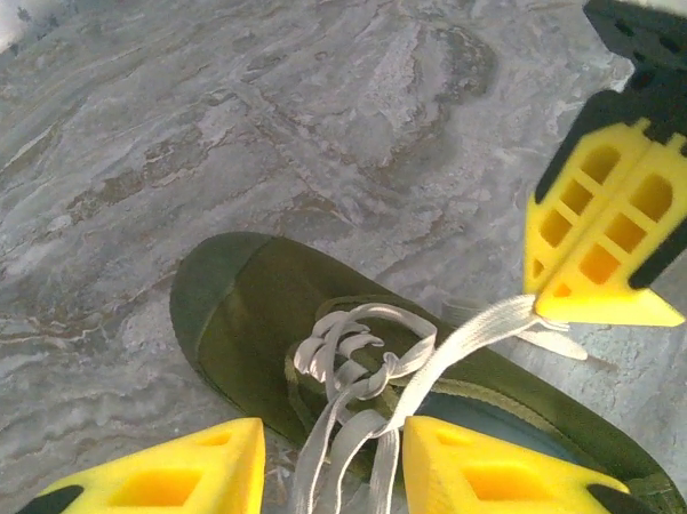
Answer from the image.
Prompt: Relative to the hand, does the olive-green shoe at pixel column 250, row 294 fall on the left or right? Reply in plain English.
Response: The lateral correction needed for the olive-green shoe at pixel column 250, row 294 is to the left.

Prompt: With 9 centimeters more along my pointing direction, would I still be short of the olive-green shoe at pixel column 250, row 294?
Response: Yes

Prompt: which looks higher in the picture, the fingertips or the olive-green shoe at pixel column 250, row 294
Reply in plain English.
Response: The olive-green shoe at pixel column 250, row 294 is higher in the picture.

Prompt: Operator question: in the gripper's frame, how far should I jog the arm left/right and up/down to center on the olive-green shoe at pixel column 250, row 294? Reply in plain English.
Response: To line the gripper up with the olive-green shoe at pixel column 250, row 294 in its own frame, it should move 4.4 centimeters to the left and 4.3 centimeters down.

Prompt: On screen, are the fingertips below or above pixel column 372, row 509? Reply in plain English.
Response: The fingertips appear above pixel column 372, row 509 in the image.

